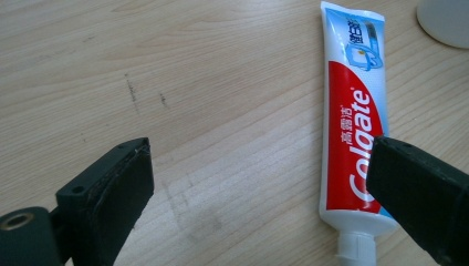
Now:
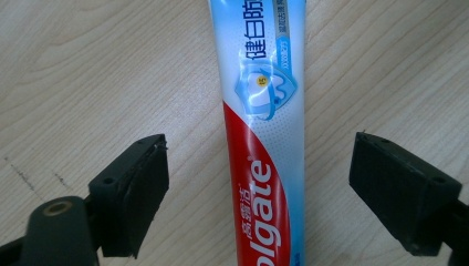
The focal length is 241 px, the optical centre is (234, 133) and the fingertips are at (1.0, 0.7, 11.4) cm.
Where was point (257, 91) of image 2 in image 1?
[358, 56]
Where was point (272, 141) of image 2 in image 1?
[370, 83]
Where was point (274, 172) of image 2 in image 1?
[372, 101]
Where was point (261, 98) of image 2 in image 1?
[361, 59]
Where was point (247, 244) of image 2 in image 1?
[346, 149]
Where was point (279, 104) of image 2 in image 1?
[373, 66]
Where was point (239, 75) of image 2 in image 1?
[345, 47]
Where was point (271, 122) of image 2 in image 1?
[368, 73]
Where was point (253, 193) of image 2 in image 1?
[355, 110]
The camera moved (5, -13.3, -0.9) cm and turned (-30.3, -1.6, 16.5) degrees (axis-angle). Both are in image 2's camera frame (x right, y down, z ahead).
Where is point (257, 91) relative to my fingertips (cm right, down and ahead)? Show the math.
In image 1: (358, 56)
Lens distortion: small
With the camera's turn undone = (358, 56) rotated by (30.3, 1.6, -16.5) degrees = (365, -198)
Shift in y = -198 − 91 = -289 px
Pixels from centre = -198 − 133 = -331 px
Depth = (focal length × move down − pixels from centre × move ahead) / shift = (241 × (-13.3) − (-331) × (-0.9)) / (-289) = (-3205.3 − 297.9) / (-289) = -3503.2 / (-289) = 12.1 cm
Right of the camera = (x − centre x) × depth / focal length = (257 − 234) × 12.1 / 241 = 1.2 cm
Down from the camera = (y − centre y) × depth / focal length = (91 − 133) × 12.1 / 241 = -2.1 cm
Offset = (right, down, depth) − fingertips = (1.2, -2.1, 12.1) − (1.0, 0.7, 11.4) = (0.2, -2.8, 0.7) cm
Would closing now pinch that exact spot? no
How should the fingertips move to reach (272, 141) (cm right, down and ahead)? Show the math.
In image 1: (370, 83)
Lens distortion: small
With the camera's turn undone = (370, 83) rotated by (30.3, 1.6, -16.5) degrees = (383, -148)
Shift in y = -148 − 141 = -289 px
Pixels from centre = -148 − 133 = -281 px
Depth = (focal length × move down − pixels from centre × move ahead) / shift = (241 × (-13.3) − (-281) × (-0.9)) / (-289) = (-3205.3 − 252.9) / (-289) = -3458.2 / (-289) = 12.0 cm
Right of the camera = (x − centre x) × depth / focal length = (272 − 234) × 12.0 / 241 = 1.9 cm
Down from the camera = (y − centre y) × depth / focal length = (141 − 133) × 12.0 / 241 = 0.4 cm
Offset = (right, down, depth) − fingertips = (1.9, 0.4, 12.0) − (1.0, 0.7, 11.4) = (0.9, -0.3, 0.6) cm
Would closing now pinch that exact spot? maybe
